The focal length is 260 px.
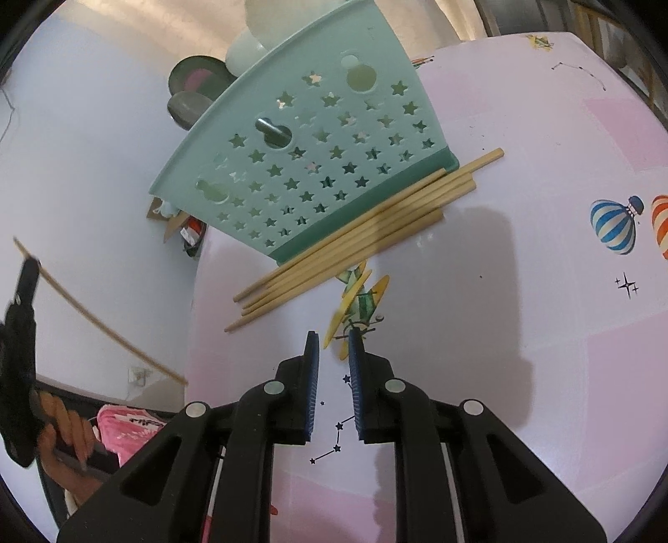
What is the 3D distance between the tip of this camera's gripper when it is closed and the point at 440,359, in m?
0.06

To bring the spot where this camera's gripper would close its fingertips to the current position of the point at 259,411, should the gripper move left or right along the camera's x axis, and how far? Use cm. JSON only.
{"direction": "left", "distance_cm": 2.2}

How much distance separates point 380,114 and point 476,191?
85 mm

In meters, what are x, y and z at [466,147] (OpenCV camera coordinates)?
(0.110, -0.104, 0.169)

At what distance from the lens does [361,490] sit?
0.414 ft

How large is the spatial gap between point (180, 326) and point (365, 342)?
55.52 inches

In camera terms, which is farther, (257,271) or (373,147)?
(257,271)

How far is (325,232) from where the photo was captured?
0.692 ft

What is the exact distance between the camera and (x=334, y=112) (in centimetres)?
12.4

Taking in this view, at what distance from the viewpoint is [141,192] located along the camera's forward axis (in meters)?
1.15

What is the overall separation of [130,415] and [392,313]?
1.24 metres

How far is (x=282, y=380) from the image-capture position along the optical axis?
0.09 metres

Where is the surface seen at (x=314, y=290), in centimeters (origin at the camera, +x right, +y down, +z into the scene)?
(-1.2, 1.1, 21.1)

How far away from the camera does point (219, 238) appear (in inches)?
14.14

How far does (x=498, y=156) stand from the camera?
14.7 cm

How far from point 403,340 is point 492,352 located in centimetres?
5.6

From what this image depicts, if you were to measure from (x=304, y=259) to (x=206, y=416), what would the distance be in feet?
0.55

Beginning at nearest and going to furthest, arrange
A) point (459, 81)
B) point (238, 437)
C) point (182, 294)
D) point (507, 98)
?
point (238, 437), point (507, 98), point (459, 81), point (182, 294)

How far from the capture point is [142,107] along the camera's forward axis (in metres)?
0.81

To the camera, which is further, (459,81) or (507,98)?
(459,81)

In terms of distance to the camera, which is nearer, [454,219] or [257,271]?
[454,219]

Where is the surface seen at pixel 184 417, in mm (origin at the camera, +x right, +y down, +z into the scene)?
(-45, 43, 62)

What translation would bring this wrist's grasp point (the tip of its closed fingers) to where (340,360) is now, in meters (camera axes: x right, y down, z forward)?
(0.007, 0.022, 0.045)

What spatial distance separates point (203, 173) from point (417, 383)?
0.18 m

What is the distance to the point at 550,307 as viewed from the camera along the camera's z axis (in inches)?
4.09

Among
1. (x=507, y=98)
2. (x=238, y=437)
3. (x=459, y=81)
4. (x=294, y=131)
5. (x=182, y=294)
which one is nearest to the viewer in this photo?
(x=238, y=437)

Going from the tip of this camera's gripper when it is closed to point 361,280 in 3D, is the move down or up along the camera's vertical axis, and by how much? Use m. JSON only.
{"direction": "up", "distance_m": 0.034}
